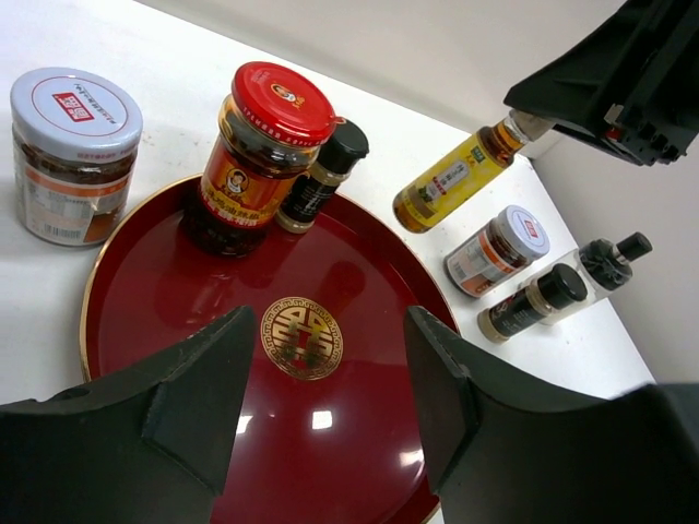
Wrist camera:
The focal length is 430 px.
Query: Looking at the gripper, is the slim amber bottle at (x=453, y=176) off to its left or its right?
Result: right
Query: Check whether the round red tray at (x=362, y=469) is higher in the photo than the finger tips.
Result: no
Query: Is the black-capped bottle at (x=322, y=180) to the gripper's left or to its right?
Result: left
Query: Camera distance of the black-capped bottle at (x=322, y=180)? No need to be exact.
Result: 337 mm
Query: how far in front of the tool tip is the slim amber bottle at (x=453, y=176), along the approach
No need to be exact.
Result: 188 mm
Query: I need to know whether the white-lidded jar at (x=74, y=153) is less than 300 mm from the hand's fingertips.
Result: yes
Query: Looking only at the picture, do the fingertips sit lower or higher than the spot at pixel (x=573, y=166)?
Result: lower
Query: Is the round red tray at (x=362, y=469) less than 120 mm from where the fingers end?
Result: no
